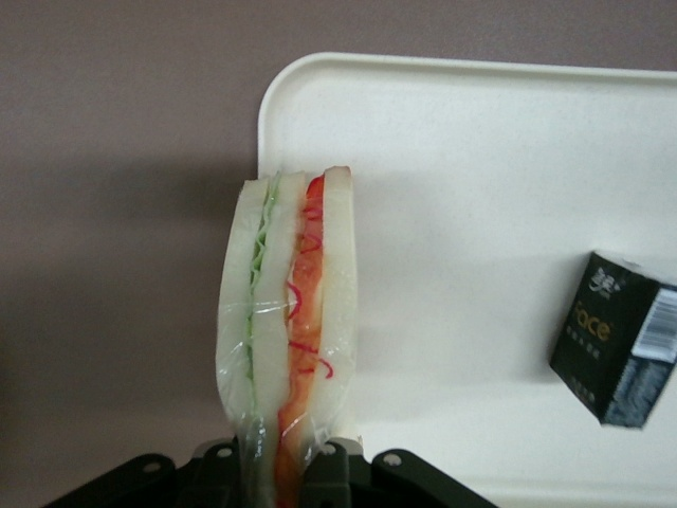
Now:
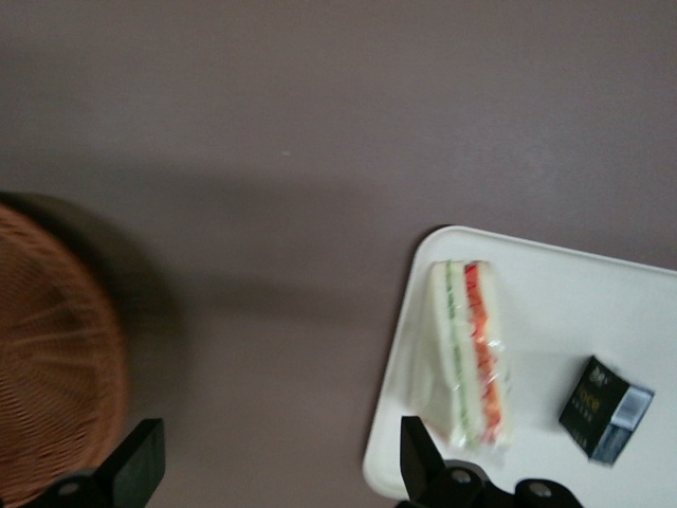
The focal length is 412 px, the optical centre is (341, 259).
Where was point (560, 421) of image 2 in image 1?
[551, 365]
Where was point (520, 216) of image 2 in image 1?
[434, 22]
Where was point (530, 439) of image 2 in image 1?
[510, 398]
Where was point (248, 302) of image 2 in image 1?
[22, 248]
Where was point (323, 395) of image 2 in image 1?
[179, 376]
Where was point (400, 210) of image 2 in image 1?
[223, 47]
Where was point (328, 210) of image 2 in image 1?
[104, 68]
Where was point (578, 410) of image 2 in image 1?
[576, 342]
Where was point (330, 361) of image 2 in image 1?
[176, 323]
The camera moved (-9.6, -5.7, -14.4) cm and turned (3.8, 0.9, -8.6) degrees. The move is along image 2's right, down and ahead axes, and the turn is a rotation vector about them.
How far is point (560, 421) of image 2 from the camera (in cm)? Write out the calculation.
Same point in image 1: (551, 365)
Lens distortion: small
Corrected for the turn = (551, 365) rotated by (-3.8, -0.9, 8.6) degrees = (527, 424)
Shift in x = 527 − 560 = -33 px
Pixels from centre = 527 − 341 = 186 px
Depth = (focal length × move right − pixels from centre × move ahead) ÷ shift = (412 × (-9.6) − 186 × (-14.4)) ÷ (-33) = (-3955.2 − (-2678.4)) ÷ (-33) = -1276.8 ÷ (-33) = 38.7 cm
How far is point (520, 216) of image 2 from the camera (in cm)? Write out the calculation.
Same point in image 1: (434, 22)
Lens distortion: small
Corrected for the turn = (434, 22) rotated by (-3.8, -0.9, 8.6) degrees = (455, 73)
Shift in y = 73 − 216 = -143 px
Pixels from centre = 73 − 259 = -186 px
Depth = (focal length × move down − pixels from centre × move ahead) ÷ shift = (412 × (-5.7) − (-186) × (-14.4)) ÷ (-143) = (-2348.4 − 2678.4) ÷ (-143) = -5026.8 ÷ (-143) = 35.2 cm
